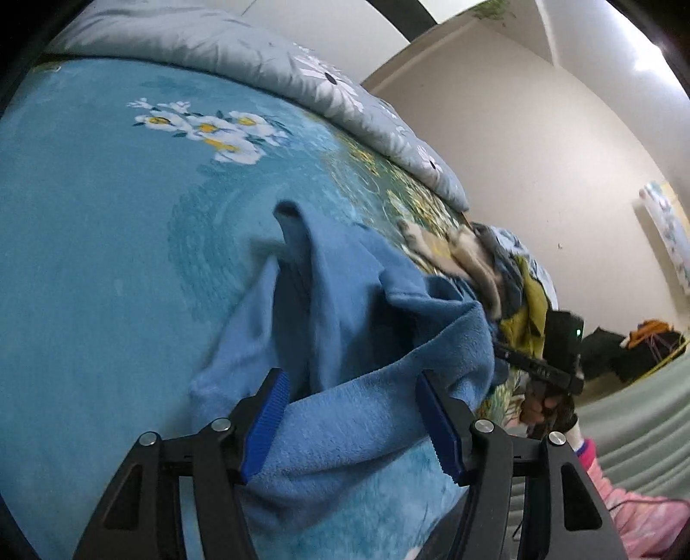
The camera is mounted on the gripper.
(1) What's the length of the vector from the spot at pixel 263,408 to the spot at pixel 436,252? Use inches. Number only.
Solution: 18.2
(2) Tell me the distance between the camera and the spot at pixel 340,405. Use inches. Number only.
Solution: 4.6
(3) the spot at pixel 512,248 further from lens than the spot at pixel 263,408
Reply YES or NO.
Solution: YES
